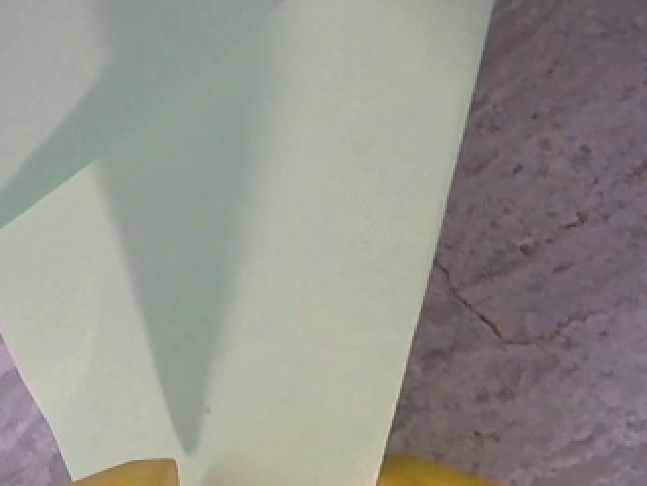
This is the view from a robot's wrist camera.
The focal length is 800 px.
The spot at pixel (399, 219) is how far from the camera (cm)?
Roughly 8.9 centimeters
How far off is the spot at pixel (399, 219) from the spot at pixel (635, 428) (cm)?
Roughly 4.9 centimeters
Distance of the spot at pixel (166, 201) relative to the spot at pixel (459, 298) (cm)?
Roughly 4.4 centimeters
